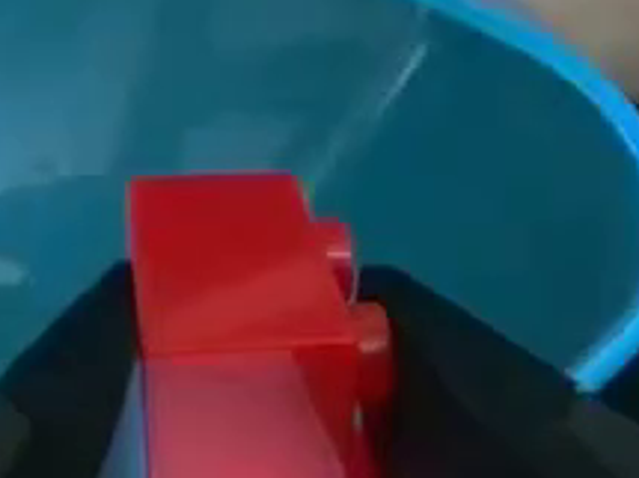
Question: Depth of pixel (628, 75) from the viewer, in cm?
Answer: About 21.1 cm from the camera.

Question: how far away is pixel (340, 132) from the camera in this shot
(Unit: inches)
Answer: 8.1 in from the camera.

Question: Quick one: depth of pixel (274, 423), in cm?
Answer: Roughly 8.5 cm from the viewpoint.

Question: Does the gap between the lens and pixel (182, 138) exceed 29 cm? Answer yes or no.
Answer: no

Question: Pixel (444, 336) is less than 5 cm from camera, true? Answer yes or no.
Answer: no

